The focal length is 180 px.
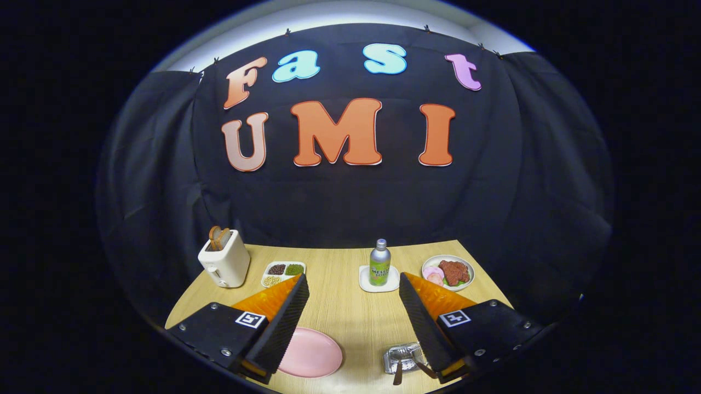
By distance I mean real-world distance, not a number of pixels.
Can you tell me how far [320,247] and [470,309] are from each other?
2.799 ft

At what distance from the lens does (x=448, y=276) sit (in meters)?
0.494

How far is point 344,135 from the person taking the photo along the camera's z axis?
0.652m

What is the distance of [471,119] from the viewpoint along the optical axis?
57.3cm

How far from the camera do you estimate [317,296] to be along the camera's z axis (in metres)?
0.484

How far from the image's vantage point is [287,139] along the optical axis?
0.671m

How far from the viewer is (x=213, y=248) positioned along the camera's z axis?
1.520ft

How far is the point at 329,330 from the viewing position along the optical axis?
354mm

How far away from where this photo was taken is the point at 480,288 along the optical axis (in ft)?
1.387

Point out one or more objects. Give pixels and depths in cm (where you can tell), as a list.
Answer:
- green bottle (379, 262): 47.3 cm
- pink plate (309, 352)
- silvery wire cutlery holder (402, 355)
- white toaster (224, 262): 42.5 cm

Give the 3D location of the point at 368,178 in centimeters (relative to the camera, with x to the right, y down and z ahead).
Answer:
(5.9, -12.1, 71.8)

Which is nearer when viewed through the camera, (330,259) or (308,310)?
(308,310)

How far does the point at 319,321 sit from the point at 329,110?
0.827m

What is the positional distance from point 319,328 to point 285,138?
0.788 meters

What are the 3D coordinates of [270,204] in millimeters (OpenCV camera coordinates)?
(-405, -2, 800)

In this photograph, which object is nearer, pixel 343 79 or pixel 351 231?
pixel 343 79

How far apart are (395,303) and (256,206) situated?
0.792 meters

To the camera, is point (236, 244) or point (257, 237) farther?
point (257, 237)
